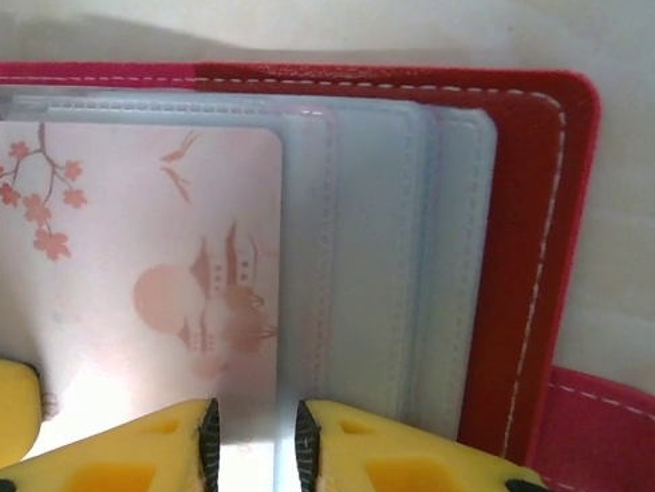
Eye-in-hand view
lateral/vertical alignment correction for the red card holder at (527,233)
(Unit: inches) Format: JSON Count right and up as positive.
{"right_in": 1.4, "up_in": 1.6}
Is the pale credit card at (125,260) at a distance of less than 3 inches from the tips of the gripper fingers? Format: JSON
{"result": true}
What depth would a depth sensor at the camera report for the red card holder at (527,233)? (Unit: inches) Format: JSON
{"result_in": 2.8}
